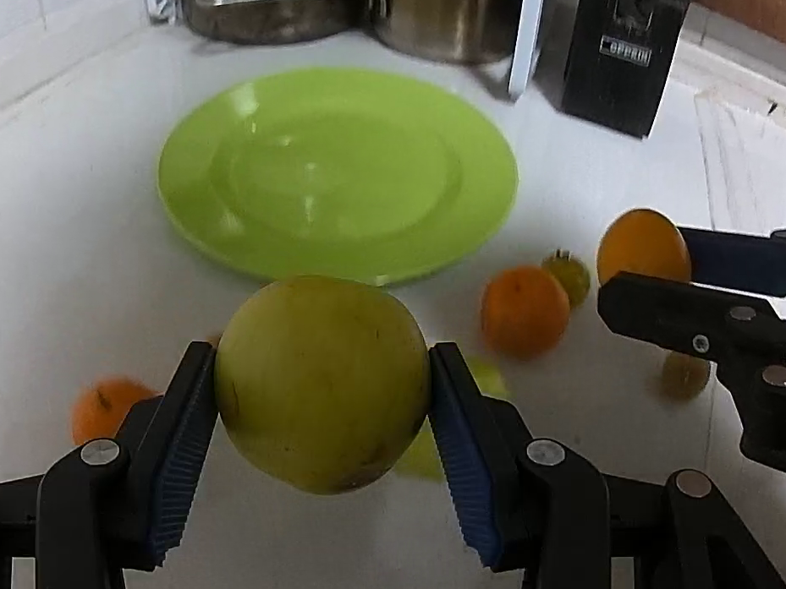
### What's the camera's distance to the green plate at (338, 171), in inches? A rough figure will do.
around 13 inches

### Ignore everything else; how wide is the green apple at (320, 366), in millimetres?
around 44 millimetres

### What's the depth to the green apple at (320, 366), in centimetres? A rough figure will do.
around 9 centimetres

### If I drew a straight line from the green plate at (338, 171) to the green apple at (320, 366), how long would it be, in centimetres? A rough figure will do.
around 24 centimetres

